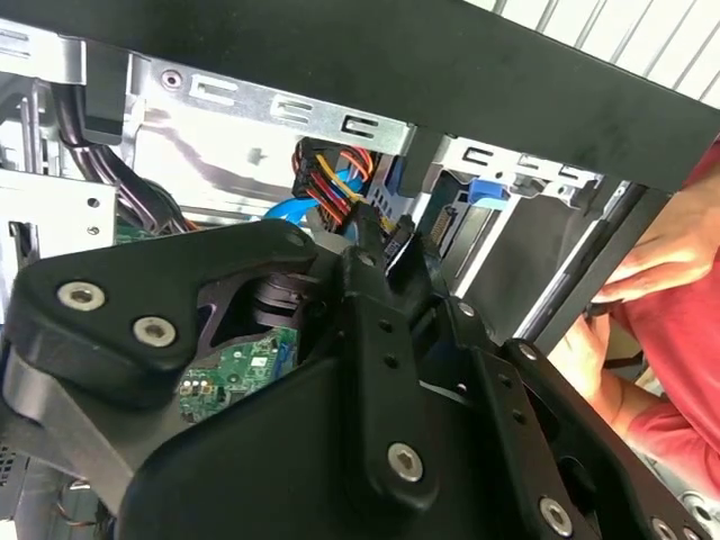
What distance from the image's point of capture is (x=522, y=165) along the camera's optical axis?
168 millimetres

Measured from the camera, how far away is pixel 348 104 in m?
0.132

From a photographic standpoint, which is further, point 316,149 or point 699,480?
point 699,480

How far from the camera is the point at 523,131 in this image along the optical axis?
0.502ft

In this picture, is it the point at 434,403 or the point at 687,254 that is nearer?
the point at 434,403

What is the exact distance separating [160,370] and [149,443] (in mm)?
10

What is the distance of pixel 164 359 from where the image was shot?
65 mm

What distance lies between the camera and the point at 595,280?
0.218 meters

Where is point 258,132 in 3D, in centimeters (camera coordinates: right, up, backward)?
(-6.8, 9.2, -30.3)

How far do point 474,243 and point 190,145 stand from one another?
199 mm

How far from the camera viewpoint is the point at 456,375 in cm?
10.4

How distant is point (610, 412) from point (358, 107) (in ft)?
2.258

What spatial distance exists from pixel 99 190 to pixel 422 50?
0.105 metres

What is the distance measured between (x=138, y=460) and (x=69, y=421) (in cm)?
1.4

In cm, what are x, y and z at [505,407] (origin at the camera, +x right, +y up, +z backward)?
(2.8, -2.7, -8.4)

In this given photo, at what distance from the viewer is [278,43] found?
0.380 ft

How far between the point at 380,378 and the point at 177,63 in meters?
0.095

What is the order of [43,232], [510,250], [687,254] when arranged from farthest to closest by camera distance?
1. [687,254]
2. [510,250]
3. [43,232]

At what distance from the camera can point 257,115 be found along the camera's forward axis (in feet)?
0.422

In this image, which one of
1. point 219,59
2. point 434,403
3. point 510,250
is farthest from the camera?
point 510,250

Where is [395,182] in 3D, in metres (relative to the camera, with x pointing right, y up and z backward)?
(0.018, 0.041, -0.217)

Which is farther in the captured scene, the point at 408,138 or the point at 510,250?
the point at 510,250

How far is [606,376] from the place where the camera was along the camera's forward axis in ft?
2.258
